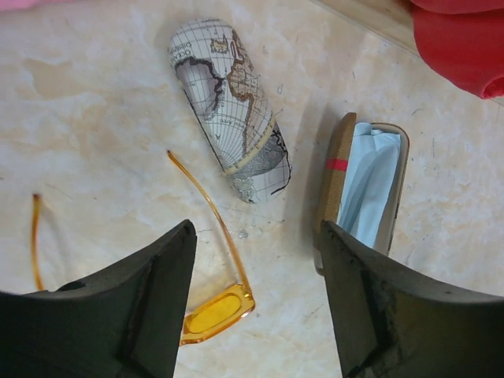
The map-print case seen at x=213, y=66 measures 6 cm across.
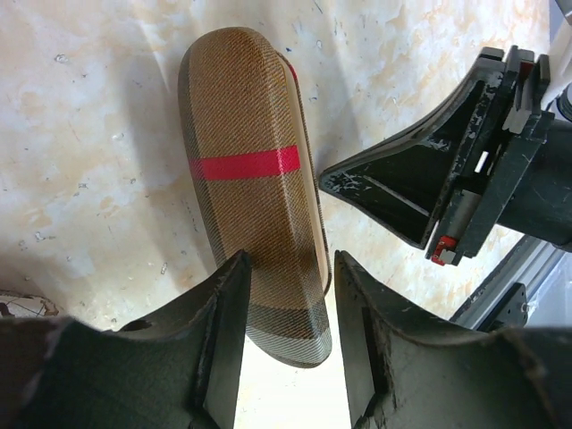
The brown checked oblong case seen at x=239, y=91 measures 5 cm across.
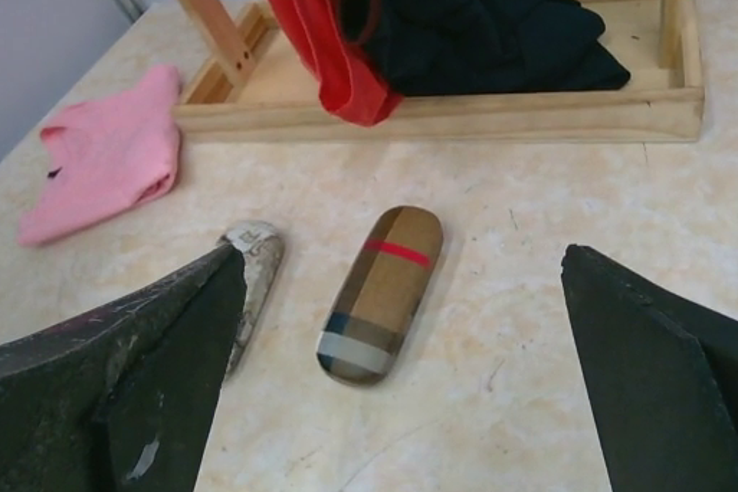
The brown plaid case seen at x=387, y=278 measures 6 cm across.
